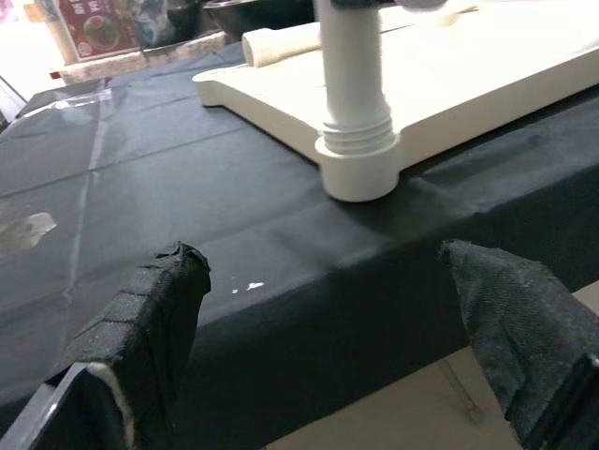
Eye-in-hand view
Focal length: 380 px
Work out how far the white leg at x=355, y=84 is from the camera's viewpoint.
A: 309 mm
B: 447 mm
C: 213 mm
C
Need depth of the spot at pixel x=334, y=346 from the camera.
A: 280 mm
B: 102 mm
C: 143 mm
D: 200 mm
D
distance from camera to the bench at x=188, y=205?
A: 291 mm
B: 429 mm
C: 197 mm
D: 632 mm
A
